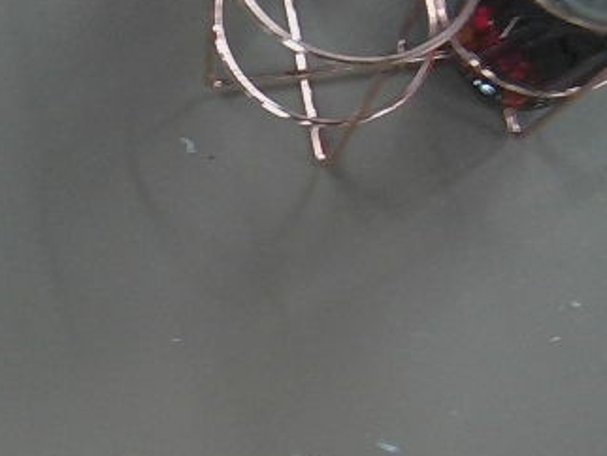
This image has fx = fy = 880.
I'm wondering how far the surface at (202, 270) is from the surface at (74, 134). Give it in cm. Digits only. 8.2
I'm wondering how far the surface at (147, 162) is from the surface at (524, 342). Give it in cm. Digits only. 18.1
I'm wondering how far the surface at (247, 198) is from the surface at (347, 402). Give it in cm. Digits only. 9.8
